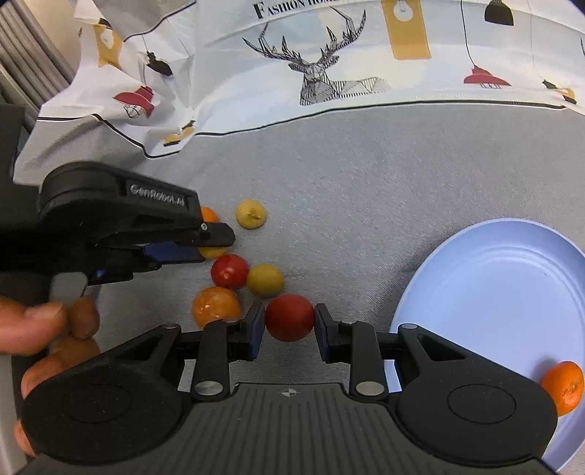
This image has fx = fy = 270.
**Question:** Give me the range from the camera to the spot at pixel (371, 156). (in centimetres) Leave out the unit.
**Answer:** 25.5

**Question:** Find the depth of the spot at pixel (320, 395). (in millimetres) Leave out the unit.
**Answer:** 56

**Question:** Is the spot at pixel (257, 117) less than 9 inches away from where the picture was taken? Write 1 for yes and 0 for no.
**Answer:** 0

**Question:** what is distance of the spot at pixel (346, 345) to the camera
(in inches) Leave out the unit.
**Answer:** 3.6

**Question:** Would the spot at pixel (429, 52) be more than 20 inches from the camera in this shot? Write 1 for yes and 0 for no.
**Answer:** 0

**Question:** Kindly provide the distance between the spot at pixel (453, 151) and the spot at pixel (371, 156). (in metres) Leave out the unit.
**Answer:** 0.087

